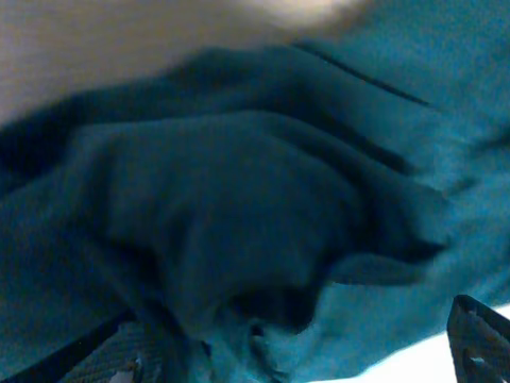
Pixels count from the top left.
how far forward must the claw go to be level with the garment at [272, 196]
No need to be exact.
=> 5 centimeters.
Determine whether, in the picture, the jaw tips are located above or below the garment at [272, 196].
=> Below.
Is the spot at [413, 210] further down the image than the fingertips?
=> No.
